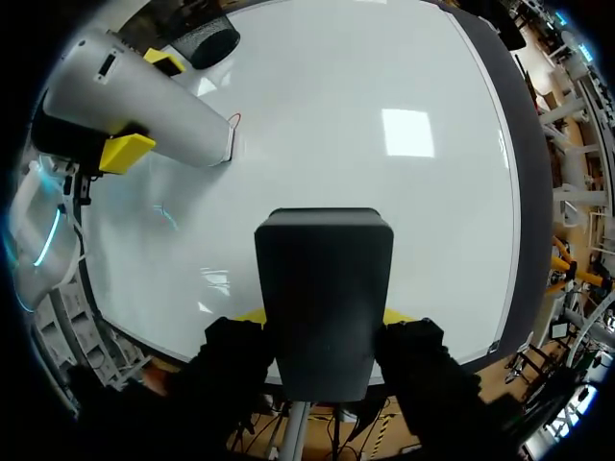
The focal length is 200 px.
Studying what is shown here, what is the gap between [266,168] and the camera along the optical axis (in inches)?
7.26

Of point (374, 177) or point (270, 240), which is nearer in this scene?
point (270, 240)

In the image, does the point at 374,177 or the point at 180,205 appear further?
the point at 180,205

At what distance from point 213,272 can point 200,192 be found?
0.296 ft

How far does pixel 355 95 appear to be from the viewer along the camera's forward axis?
16.9 cm

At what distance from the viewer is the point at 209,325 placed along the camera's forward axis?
0.212m

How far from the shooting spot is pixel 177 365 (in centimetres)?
23.2

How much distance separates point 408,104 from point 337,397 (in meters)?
0.257

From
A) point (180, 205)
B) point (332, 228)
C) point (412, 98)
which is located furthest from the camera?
point (180, 205)

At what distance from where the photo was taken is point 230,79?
17.7cm

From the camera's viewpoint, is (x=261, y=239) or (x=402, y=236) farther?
(x=402, y=236)

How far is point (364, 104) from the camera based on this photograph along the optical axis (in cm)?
16.9

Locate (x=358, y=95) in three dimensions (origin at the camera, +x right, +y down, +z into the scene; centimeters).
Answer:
(3.9, -13.8, 16.9)

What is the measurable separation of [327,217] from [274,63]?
8.62 inches

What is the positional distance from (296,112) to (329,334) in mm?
191

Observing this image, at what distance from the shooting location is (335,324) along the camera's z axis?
0.257 ft

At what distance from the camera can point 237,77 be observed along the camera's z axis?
0.176 meters

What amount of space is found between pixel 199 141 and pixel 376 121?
0.161 metres

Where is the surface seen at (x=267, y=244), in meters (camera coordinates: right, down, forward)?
(-0.019, 0.005, 0.070)

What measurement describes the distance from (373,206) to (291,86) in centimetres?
15.2

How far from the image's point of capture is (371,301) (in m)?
0.076

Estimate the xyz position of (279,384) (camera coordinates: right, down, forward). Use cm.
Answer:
(-5.6, 20.9, 21.3)

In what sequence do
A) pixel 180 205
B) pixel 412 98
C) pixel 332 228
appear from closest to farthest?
pixel 332 228
pixel 412 98
pixel 180 205
